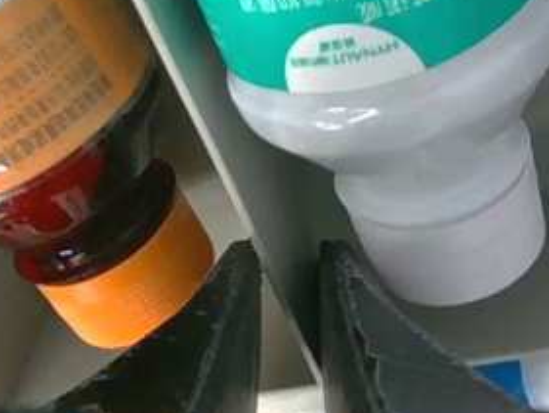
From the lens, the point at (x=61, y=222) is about 120 millimetres away.
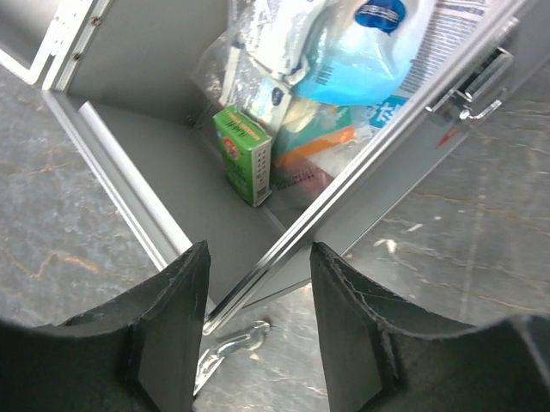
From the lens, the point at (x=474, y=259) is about 204 millimetres away.
